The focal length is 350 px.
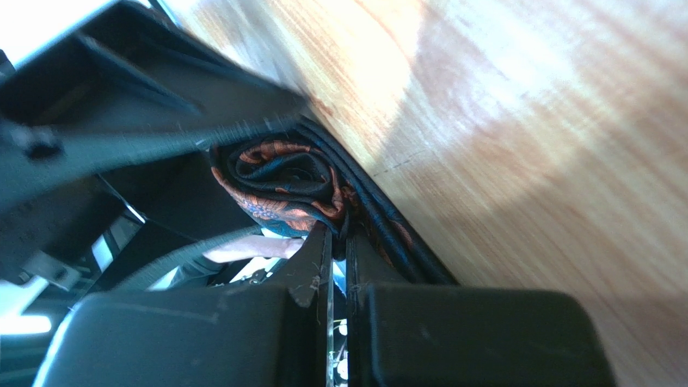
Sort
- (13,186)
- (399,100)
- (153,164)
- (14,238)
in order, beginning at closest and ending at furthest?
(399,100), (13,186), (14,238), (153,164)

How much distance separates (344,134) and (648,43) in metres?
0.092

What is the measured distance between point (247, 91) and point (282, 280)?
73mm

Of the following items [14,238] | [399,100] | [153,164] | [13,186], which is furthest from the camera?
[153,164]

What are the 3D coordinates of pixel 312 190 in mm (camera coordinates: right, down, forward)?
(-12, -1, 136)

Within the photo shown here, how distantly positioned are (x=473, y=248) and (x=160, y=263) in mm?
150

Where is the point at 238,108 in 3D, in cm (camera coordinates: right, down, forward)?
(-3.7, -3.0, 12.1)

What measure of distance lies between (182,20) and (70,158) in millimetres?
291

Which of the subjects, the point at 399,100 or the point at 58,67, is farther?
the point at 58,67

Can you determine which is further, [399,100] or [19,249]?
[19,249]

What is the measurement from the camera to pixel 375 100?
0.271 ft

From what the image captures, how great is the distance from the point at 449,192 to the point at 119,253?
165 mm

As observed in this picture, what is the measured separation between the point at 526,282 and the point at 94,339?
73 millimetres

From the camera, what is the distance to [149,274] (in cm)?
17.1

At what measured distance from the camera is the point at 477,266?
0.294 ft

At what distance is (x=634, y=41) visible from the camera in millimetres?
31

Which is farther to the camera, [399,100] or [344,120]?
[344,120]

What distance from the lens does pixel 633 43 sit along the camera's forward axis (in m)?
0.031

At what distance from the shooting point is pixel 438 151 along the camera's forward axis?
72 millimetres

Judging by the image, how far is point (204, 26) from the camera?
0.248 metres

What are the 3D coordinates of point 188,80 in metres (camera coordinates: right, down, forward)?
(-0.057, -0.041, 0.127)

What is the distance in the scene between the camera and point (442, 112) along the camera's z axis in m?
0.062

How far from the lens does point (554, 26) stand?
36 mm
